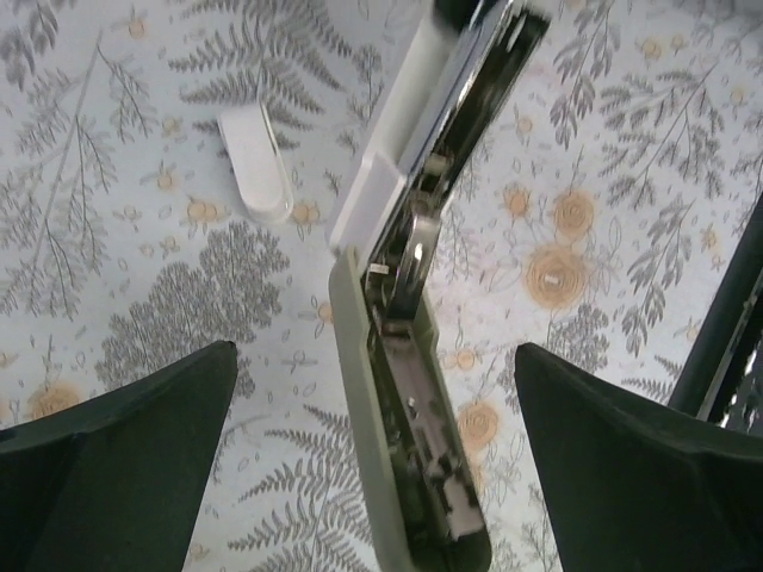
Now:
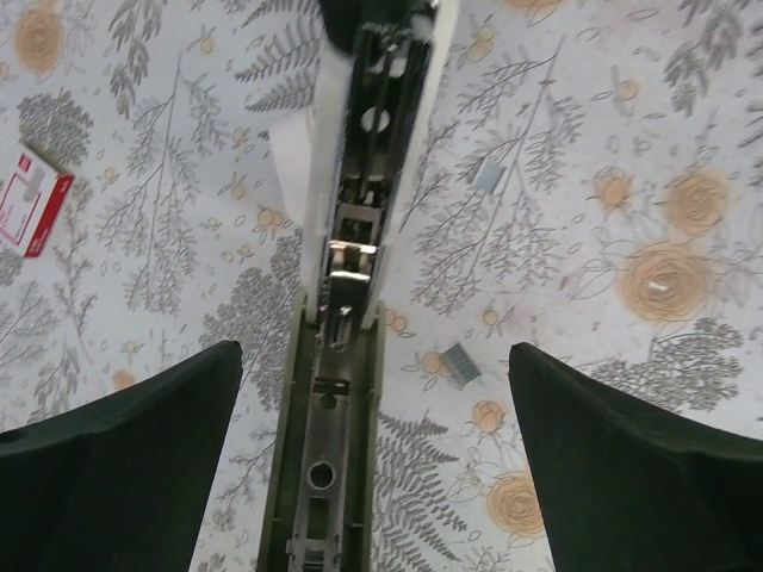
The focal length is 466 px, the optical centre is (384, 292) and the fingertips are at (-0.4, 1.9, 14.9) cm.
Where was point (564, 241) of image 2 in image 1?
[482, 242]
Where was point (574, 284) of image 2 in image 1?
[490, 278]
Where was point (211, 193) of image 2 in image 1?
[131, 181]
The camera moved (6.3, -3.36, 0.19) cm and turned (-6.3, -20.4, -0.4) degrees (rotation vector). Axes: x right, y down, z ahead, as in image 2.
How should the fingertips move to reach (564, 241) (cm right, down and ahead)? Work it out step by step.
Match in image 1: (482, 242)
Lens distortion: small
Corrected for the turn = (482, 242) rotated by (6.3, 20.4, 0.4) degrees = (683, 178)
Parallax in x = 683 - 564 = 119 px
Pixels from centre = 683 - 384 = 299 px
Depth = (focal length * move right - pixels from centre * move ahead) / parallax = (466 * 6.3 - 299 * 0.19) / 119 = (2935.8 - 56.81) / 119 = 2878.99 / 119 = 24.2 cm
Right of the camera = (x - centre x) * depth / focal length = (564 - 384) * 24.2 / 466 = 9.3 cm
Down from the camera = (y - centre y) * depth / focal length = (241 - 292) * 24.2 / 466 = -2.6 cm
From the fingertips = (right, down, depth) - fingertips = (9.3, -2.6, 24.2) - (-0.4, 1.9, 14.9) = (9.7, -4.5, 9.3) cm
Would closing now pinch that exact spot? no
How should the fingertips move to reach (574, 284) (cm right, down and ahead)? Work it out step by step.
Match in image 1: (490, 278)
Lens distortion: small
Corrected for the turn = (490, 278) rotated by (6.3, 20.4, 0.4) degrees = (692, 221)
Parallax in x = 692 - 574 = 118 px
Pixels from centre = 692 - 384 = 308 px
Depth = (focal length * move right - pixels from centre * move ahead) / parallax = (466 * 6.3 - 308 * 0.19) / 118 = (2935.8 - 58.52) / 118 = 2877.28 / 118 = 24.4 cm
Right of the camera = (x - centre x) * depth / focal length = (574 - 384) * 24.4 / 466 = 9.9 cm
Down from the camera = (y - centre y) * depth / focal length = (284 - 292) * 24.4 / 466 = -0.4 cm
From the fingertips = (right, down, depth) - fingertips = (9.9, -0.4, 24.4) - (-0.4, 1.9, 14.9) = (10.3, -2.3, 9.5) cm
Would closing now pinch that exact spot? no
